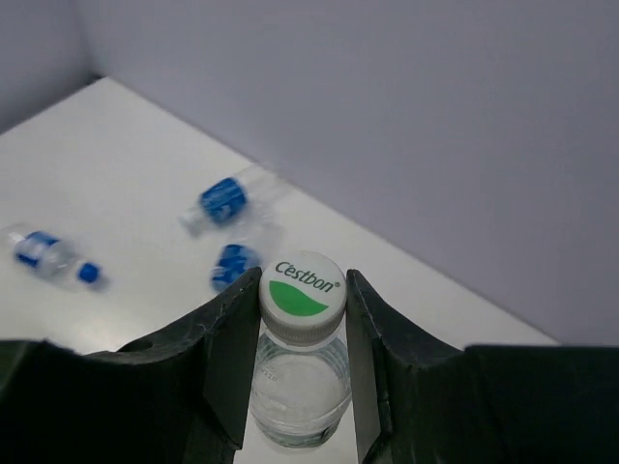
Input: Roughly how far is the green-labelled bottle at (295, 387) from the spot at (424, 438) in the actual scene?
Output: 0.112 m
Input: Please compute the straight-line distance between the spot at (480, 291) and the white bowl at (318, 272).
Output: Not in the image
